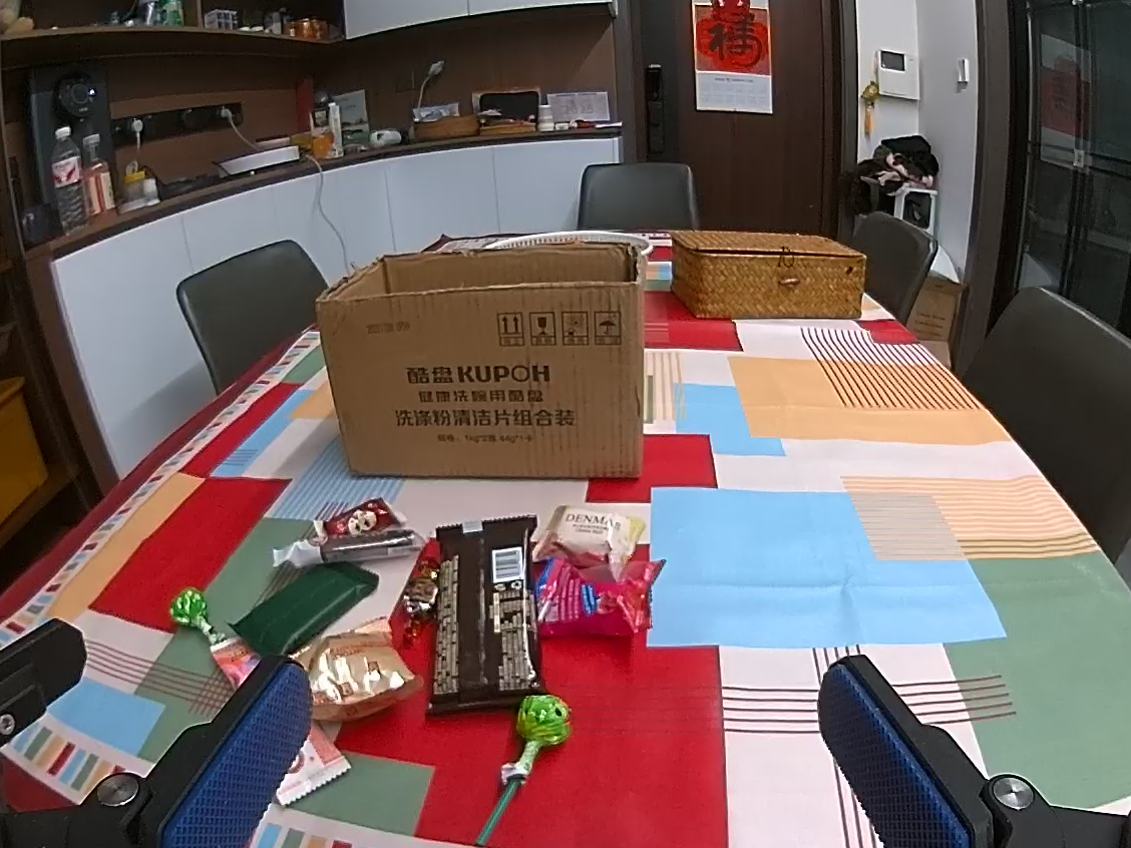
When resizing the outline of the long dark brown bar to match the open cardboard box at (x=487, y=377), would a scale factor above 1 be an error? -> no
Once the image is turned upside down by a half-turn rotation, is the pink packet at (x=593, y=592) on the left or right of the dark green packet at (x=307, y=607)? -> left
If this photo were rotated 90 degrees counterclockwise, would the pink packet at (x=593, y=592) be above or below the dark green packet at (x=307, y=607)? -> above
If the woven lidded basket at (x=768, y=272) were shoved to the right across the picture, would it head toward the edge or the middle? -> the edge
